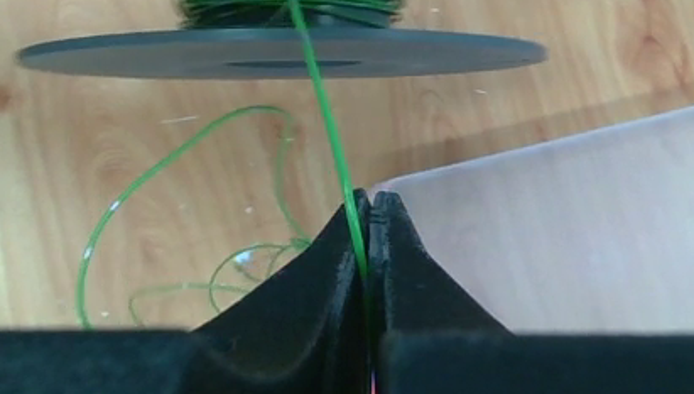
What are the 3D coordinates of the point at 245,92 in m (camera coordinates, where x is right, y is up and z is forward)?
(-0.064, 0.068, 0.470)

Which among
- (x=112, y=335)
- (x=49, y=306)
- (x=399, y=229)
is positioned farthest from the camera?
(x=49, y=306)

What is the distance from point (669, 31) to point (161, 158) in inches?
14.78

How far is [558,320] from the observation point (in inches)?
19.46

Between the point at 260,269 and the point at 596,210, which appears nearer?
the point at 260,269

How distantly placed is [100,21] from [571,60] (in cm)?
32.0

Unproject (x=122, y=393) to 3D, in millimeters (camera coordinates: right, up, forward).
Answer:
(-10, -9, 34)

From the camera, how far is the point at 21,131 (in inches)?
17.70

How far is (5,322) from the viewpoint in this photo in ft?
1.460

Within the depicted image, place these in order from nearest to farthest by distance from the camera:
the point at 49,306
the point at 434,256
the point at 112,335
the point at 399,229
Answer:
the point at 112,335 → the point at 399,229 → the point at 49,306 → the point at 434,256

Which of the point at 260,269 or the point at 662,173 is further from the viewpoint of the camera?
the point at 662,173

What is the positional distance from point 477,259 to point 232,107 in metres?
0.189

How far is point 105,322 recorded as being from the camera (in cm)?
45.3

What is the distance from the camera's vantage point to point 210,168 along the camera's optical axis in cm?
46.5

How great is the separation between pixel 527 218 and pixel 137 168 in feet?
0.842

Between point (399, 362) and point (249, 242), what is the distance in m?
0.437

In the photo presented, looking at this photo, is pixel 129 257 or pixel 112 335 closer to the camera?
pixel 112 335

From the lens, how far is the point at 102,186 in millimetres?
456

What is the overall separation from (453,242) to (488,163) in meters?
0.059

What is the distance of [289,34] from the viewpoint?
0.221 meters

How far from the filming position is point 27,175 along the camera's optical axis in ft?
1.474

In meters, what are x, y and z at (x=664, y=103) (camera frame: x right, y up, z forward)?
(0.235, 0.068, 0.516)

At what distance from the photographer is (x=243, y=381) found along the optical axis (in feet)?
0.147
